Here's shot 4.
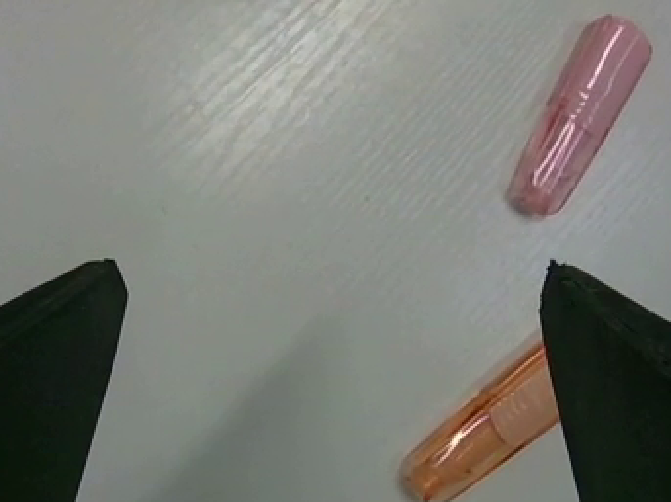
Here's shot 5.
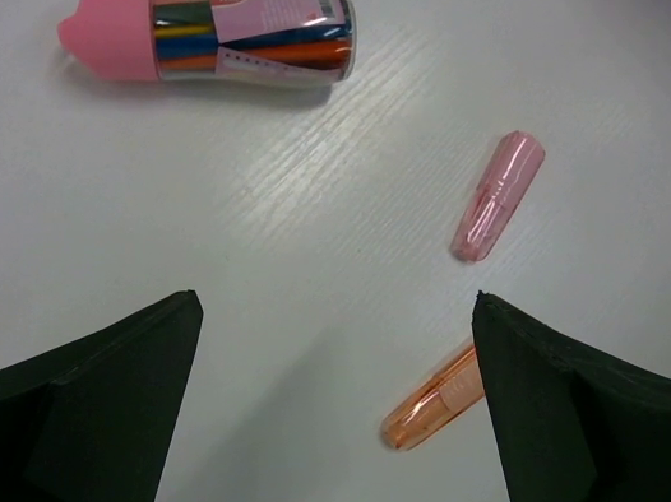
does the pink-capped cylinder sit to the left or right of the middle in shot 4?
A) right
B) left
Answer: A)
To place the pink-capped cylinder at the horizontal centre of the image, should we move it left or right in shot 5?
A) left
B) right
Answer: A)
